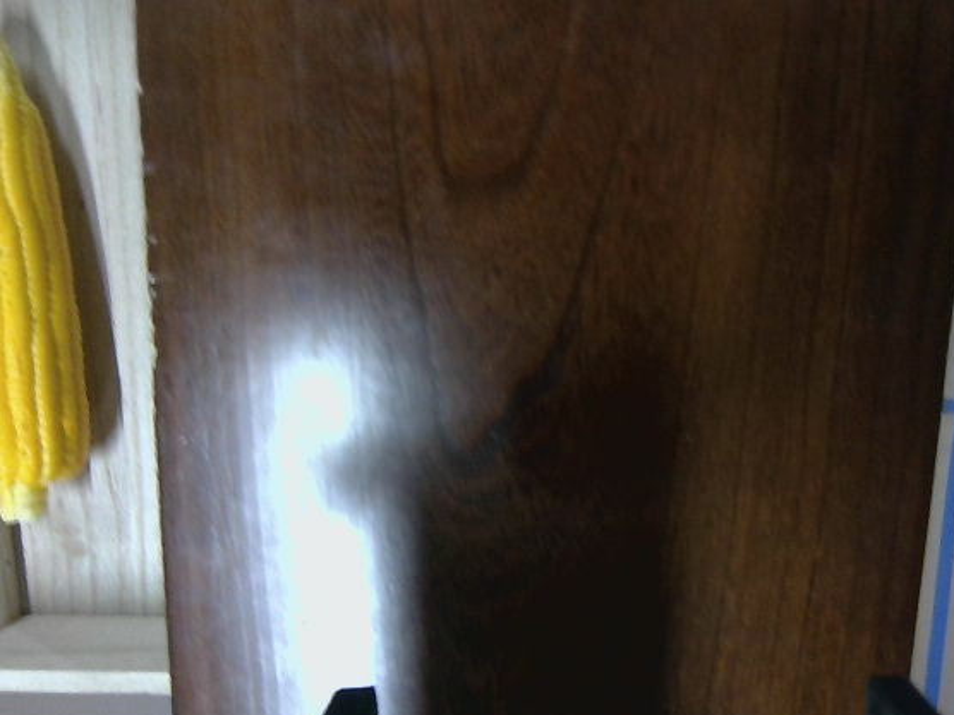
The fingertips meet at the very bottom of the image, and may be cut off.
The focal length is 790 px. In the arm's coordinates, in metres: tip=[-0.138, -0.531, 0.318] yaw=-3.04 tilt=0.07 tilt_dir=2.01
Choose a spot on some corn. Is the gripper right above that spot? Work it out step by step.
Corn: pixel (43, 395)
Spot straight below the gripper: (584, 538)
Error right in the image ~ -0.244 m
Error up in the image ~ 0.032 m
Image right, in the arm's axes = (cos(yaw), sin(yaw)) = (cos(-3.04), sin(-3.04)) = (-0.995, -0.101)
Image up, in the arm's axes = (-sin(yaw), cos(yaw)) = (0.101, -0.995)
Move = error right * image right + error up * image up = -0.244 * (-0.995, -0.101) + 0.032 * (0.101, -0.995) = (0.246, -0.007) m
Goal = tip + move = (-0.138, -0.531) + (0.246, -0.007) = (0.108, -0.538) m
Length of the move = sqrt(0.246**2 + (-0.007)**2) = 0.246 m
Lined up (within 0.02 m)? 0.246 >= 0.02, so no
